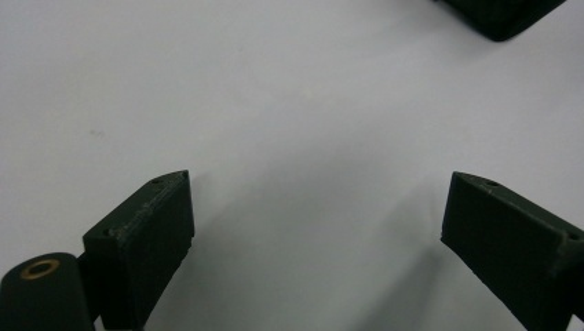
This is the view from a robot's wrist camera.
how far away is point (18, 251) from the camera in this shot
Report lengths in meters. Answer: approx. 0.102 meters
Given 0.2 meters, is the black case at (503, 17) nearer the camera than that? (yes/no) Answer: yes
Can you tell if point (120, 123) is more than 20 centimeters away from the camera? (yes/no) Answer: no
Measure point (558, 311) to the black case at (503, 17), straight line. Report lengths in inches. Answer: approx. 5.5 inches
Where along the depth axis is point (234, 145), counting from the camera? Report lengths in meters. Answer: approx. 0.122 meters
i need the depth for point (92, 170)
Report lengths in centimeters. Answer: approx. 11.6 centimeters
